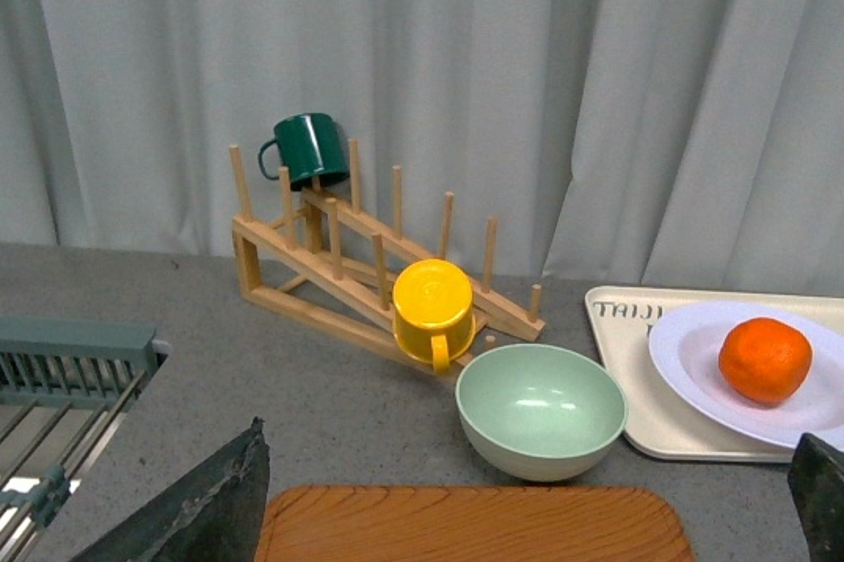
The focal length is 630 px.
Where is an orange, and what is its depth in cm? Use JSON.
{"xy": [766, 357], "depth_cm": 55.3}
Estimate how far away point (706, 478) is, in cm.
51.3
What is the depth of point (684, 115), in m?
0.679
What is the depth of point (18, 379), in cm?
64.7
